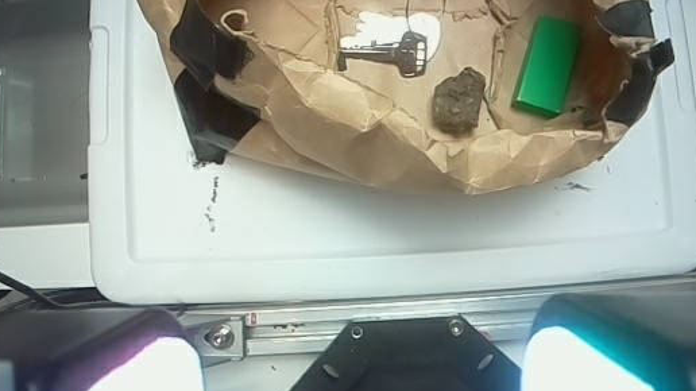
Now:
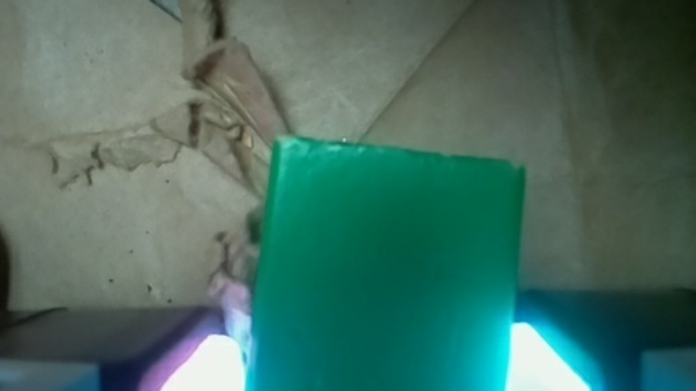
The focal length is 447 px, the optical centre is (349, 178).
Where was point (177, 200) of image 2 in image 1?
[481, 25]
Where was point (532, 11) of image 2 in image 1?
out of view
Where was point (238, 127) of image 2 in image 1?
[496, 12]
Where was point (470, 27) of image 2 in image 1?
out of view
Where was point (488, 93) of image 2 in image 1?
[549, 12]
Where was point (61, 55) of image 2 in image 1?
out of view
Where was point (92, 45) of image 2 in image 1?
out of view
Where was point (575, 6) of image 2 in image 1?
out of view
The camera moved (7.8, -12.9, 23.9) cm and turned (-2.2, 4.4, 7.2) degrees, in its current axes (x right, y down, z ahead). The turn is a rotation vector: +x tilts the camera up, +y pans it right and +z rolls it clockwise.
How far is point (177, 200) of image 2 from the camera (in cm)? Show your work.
Match in image 1: (481, 25)
Lens distortion: small
With the camera's turn undone = (481, 25) rotated by (2.2, -4.4, -7.2) degrees = (425, -5)
Disparity in x = 425 − 177 = 248 px
Pixels from centre = 425 − 349 = 76 px
Depth = (focal length × move right − pixels from centre × move ahead) ÷ disparity = (447 × 7.8 − 76 × 23.9) ÷ 248 = (3486.6 − 1816.4) ÷ 248 = 1670.2 ÷ 248 = 6.7 cm
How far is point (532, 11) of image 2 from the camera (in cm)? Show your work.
Match in image 1: out of view, so can't triangulate
Estimated depth ≈ 6.7 cm
